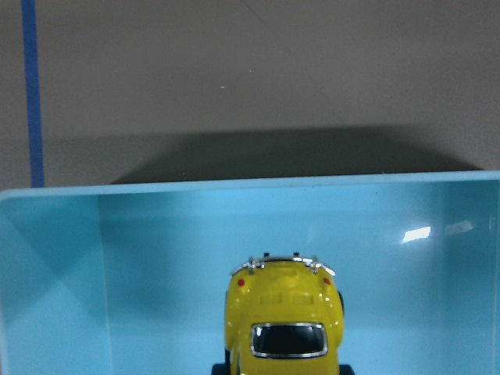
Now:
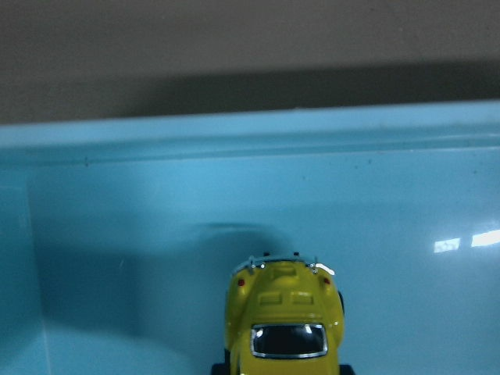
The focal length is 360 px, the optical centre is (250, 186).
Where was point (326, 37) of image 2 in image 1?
[284, 102]
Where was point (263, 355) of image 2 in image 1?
moved
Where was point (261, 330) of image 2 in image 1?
moved
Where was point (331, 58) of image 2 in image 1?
[288, 116]
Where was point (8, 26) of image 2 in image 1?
[68, 89]
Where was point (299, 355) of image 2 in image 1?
moved
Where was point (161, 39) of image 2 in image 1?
[174, 101]
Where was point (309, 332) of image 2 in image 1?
moved
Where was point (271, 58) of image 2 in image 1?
[248, 115]
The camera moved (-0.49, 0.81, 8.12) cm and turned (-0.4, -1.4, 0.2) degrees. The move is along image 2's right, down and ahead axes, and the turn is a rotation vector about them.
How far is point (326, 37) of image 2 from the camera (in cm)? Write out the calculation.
Same point in image 1: (284, 102)
Lens distortion: small
Without the rotation = (284, 102) rotated by (0.4, 1.4, -0.2) degrees = (293, 99)
Parallax in y = 99 - 37 = 62 px
Pixels from centre = 99 - 186 = -87 px
Depth = (focal length * move down - pixels from centre * move ahead) / parallax = (360 * 0.81 - (-87) * 8.12) / 62 = (291.6 - (-706.44)) / 62 = 998.04 / 62 = 16.1 cm
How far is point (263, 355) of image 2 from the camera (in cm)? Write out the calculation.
Same point in image 1: it moved, so can't triangulate
Depth by eye: about 11.0 cm
